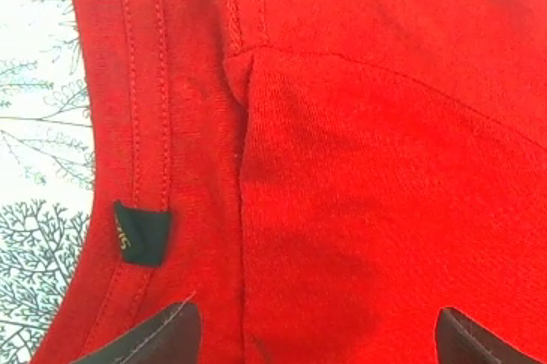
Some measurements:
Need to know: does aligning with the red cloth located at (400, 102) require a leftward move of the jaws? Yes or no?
no

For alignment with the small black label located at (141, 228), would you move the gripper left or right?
Going by the photo, left.

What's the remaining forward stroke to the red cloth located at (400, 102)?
About 5.6 cm.

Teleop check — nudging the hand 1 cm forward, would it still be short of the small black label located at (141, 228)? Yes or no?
yes

